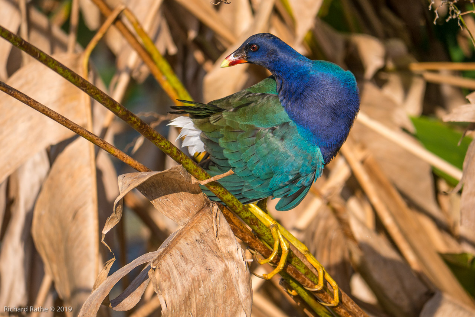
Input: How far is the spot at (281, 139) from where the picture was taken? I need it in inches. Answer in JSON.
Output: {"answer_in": 21.1}
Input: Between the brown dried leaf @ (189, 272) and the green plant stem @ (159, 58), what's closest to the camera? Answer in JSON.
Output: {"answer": "brown dried leaf"}
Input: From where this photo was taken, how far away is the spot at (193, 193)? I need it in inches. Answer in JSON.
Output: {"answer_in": 17.6}
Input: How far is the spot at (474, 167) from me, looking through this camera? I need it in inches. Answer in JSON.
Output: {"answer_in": 19.0}
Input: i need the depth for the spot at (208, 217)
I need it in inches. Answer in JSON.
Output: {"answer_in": 17.5}
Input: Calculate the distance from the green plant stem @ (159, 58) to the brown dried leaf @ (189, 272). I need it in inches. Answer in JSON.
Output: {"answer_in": 11.7}
